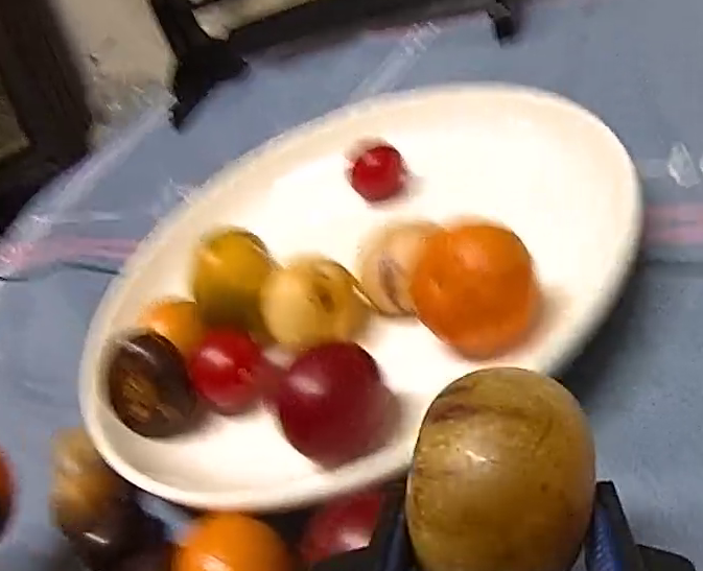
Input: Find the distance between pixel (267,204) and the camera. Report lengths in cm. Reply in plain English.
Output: The camera is separated from pixel (267,204) by 37.1 centimeters.
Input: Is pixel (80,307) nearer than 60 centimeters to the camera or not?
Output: Yes.
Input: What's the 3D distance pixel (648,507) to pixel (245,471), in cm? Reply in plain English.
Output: Taking depth into account, pixel (648,507) and pixel (245,471) are 14.3 centimeters apart.
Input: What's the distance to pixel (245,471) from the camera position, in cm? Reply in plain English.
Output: In camera coordinates, pixel (245,471) has a depth of 23.2 centimeters.
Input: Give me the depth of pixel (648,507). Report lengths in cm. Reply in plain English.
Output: Pixel (648,507) is at a depth of 15.9 centimeters.
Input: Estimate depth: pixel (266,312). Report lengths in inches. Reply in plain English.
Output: Seen from the camera, pixel (266,312) lies at a depth of 10.0 inches.
